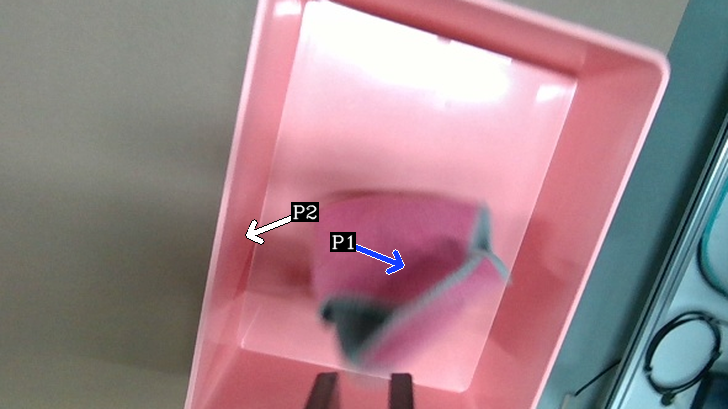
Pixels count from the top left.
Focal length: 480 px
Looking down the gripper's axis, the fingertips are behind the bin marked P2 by 202 millimetres.
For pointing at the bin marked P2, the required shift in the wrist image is up.
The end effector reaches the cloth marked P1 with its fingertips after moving 15 millimetres to the right, 9 millimetres up and 182 millimetres forward.
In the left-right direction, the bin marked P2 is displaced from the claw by 100 millimetres to the left.
